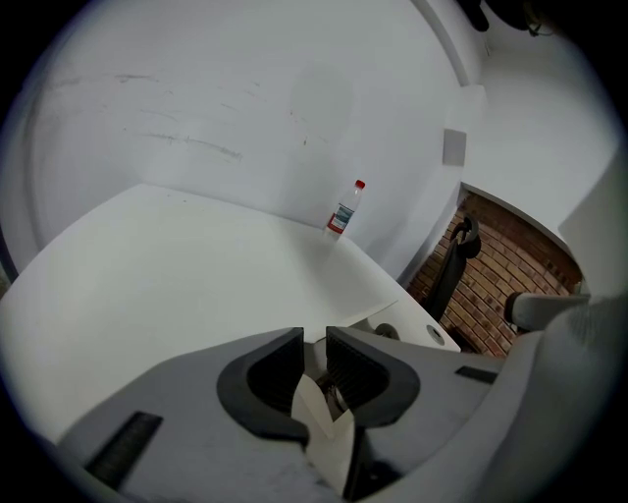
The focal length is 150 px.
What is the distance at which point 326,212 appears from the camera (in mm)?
584

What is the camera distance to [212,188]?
0.36m

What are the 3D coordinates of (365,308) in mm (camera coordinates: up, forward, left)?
(-113, 270, -99)

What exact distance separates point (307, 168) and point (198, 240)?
0.39 meters

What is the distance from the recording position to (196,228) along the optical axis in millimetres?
238

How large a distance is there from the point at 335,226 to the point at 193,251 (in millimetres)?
421

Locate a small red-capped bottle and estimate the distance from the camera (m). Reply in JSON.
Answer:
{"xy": [344, 209], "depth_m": 0.486}

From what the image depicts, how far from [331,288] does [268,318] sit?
0.477 ft

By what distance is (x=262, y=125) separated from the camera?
0.33 m

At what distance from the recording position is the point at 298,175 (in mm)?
457

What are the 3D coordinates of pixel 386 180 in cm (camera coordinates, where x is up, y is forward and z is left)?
(33.4, 61.9, -33.6)

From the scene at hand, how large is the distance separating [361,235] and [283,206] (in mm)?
443

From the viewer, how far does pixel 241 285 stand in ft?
0.62

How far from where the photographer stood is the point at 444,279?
44.8 centimetres

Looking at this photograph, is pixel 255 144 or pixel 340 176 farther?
pixel 340 176

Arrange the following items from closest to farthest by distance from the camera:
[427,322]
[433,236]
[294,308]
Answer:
1. [294,308]
2. [427,322]
3. [433,236]

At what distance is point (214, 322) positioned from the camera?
129 millimetres

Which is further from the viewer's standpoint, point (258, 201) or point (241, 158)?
point (258, 201)

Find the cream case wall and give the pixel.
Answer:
(319, 419)
